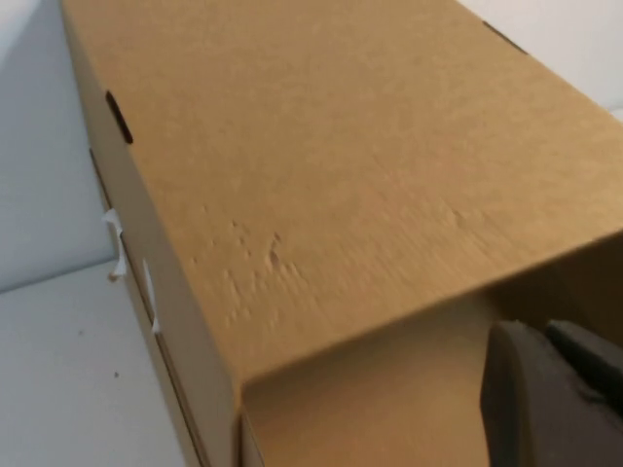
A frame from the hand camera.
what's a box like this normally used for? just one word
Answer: storage
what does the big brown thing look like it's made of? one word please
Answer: cardboard
What distance is the spot at (348, 37) from the camera at (m)?
Answer: 0.387m
The shoe box at (330, 184): less than 0.2m from camera? Return a boolean.
Answer: false
Give the 3D distance separating the spot at (497, 430) and the shoe box at (330, 184). Answer in m.
Answer: 0.191m
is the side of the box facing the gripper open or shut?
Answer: it's open
